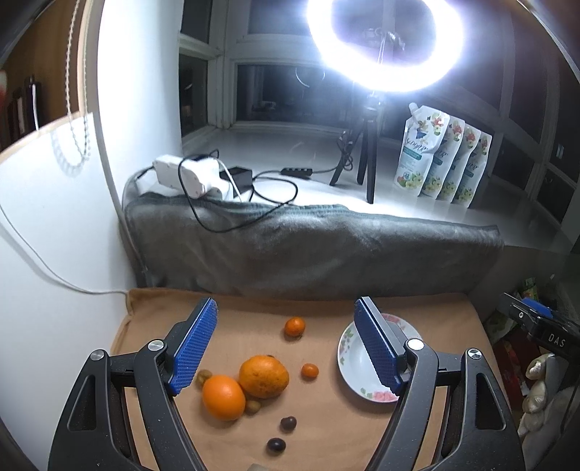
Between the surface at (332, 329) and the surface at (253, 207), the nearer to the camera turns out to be the surface at (253, 207).
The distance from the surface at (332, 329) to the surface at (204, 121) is 37.0 in.
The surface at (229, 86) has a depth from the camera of 30.8 in.
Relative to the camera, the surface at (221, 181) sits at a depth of 13.6 in.
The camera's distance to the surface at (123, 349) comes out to 11.8 in.
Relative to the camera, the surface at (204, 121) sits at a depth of 33.0 in.
